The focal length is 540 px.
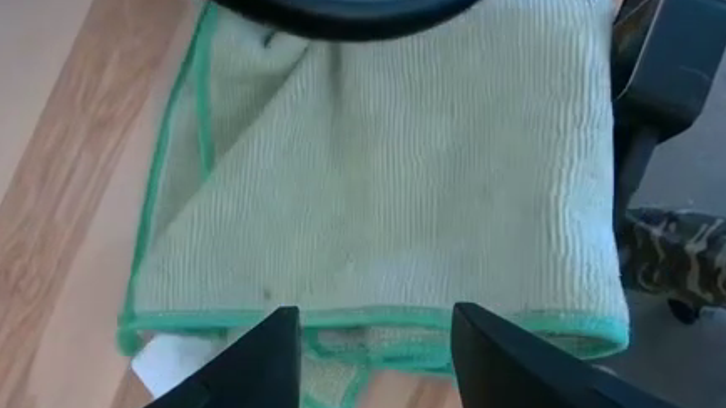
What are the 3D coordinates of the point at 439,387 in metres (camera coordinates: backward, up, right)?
(-0.230, -0.078, 0.032)

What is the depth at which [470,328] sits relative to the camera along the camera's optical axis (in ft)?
0.31

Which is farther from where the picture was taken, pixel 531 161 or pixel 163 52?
pixel 163 52

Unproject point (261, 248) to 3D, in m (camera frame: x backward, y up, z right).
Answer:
(-0.213, -0.018, -0.041)

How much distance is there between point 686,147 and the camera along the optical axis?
38.27 inches

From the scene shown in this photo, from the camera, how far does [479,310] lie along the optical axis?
0.339 feet

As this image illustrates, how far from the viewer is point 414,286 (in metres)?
0.19

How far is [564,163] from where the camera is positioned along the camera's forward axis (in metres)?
0.19

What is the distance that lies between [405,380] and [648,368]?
0.82 metres

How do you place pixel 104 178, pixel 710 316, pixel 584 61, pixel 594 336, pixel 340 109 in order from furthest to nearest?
pixel 710 316
pixel 104 178
pixel 340 109
pixel 584 61
pixel 594 336

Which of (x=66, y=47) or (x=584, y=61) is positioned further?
(x=66, y=47)

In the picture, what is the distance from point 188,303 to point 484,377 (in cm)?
15.7

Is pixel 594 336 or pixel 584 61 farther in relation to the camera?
pixel 584 61

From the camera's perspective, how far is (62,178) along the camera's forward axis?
24.7 centimetres

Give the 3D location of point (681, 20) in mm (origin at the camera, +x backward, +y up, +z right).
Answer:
(-194, 62, 107)

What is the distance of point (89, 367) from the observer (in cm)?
23.4

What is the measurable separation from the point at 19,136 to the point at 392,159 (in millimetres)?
183

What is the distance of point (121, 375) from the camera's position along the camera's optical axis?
233 mm

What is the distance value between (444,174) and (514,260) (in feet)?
0.14

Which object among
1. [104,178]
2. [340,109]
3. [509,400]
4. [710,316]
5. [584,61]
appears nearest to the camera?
[509,400]

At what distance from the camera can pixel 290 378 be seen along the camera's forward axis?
87mm

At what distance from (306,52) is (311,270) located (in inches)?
3.64

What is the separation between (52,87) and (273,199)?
0.13 m
